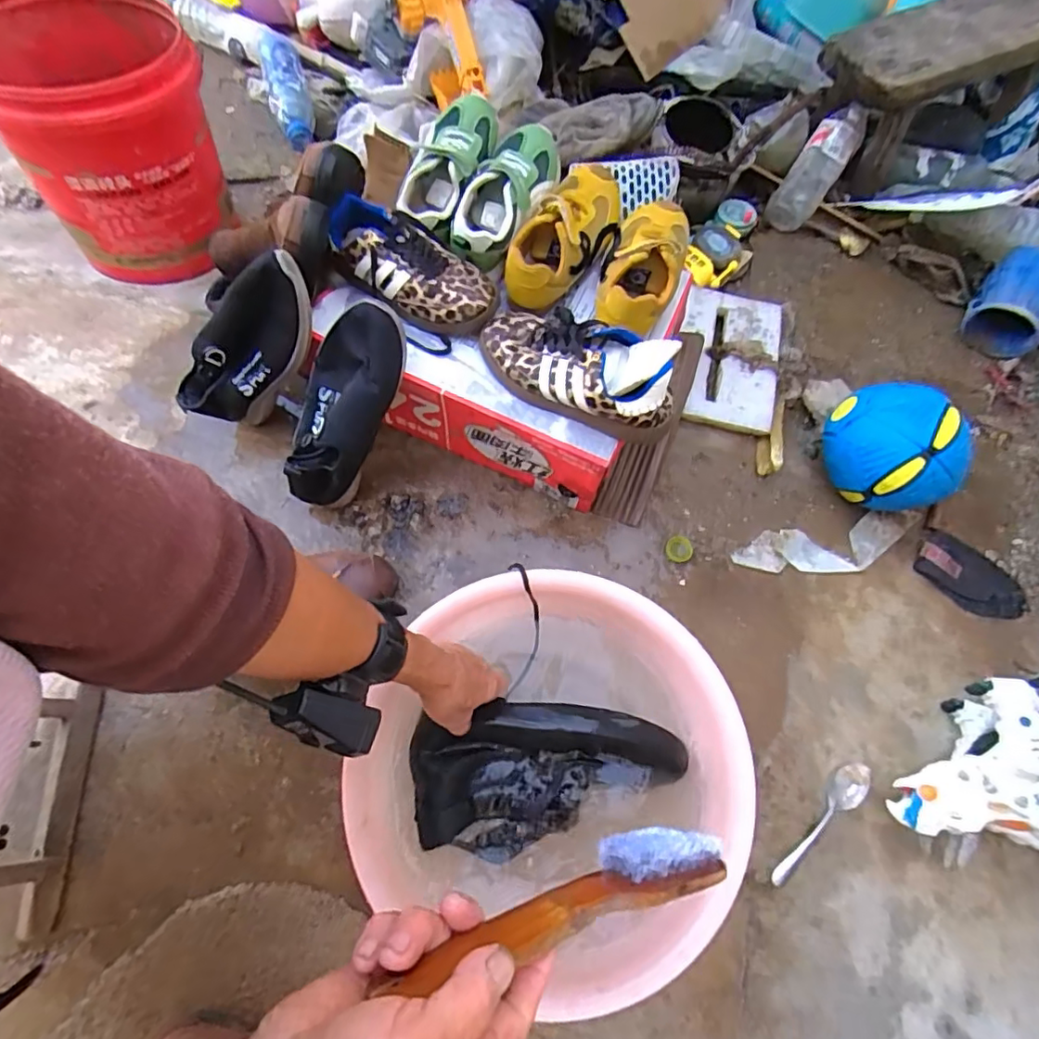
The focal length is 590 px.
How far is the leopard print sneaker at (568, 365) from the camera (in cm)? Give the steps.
Opposite edges: (479, 340), (674, 397)
Real size parallel to the image plane ≈ 21.8 cm
Size in pixels = √((674 − 479)² + (397 − 340)²) = 203 px
Distance = focal length × real size / size in pixels = 590 × 21.8 / 203 = 63.4 cm
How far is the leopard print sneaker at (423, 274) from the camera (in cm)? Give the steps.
Opposite edges: (330, 212), (488, 319)
Real size parallel to the image plane ≈ 21.9 cm
Size in pixels = √((488 − 330)² + (319 − 212)²) = 191 px
Distance = focal length × real size / size in pixels = 590 × 21.9 / 191 = 67.6 cm
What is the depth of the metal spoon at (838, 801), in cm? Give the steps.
Opposite edges: (857, 763), (781, 887)
Real size parallel to the image plane ≈ 15.5 cm
Size in pixels = √((857 − 781)² + (887 − 763)²) = 145 px
Distance = focal length × real size / size in pixels = 590 × 15.5 / 145 = 63.1 cm
